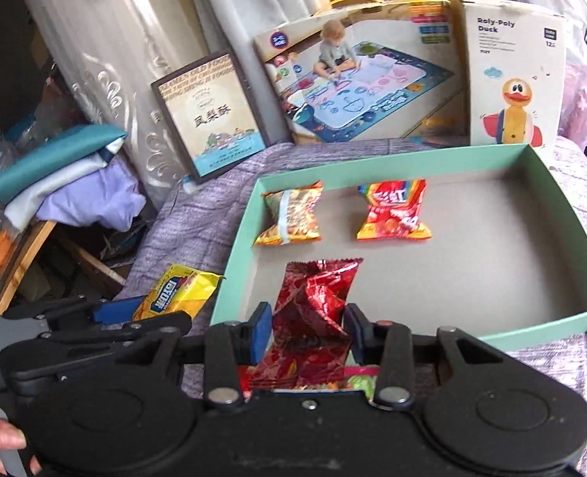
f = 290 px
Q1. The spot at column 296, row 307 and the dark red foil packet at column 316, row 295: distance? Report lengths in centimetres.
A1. 1.1

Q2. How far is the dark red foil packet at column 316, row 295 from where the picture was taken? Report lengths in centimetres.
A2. 13.7

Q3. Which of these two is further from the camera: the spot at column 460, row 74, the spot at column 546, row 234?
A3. spot at column 460, row 74

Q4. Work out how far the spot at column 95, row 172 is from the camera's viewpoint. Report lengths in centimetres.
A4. 39.4

